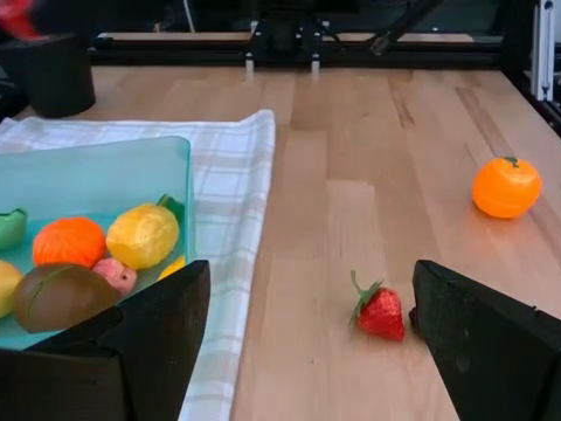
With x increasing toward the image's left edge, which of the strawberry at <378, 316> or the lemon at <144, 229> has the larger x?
the lemon
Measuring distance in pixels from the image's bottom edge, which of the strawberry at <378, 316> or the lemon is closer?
the strawberry
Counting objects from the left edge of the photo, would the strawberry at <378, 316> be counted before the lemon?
no
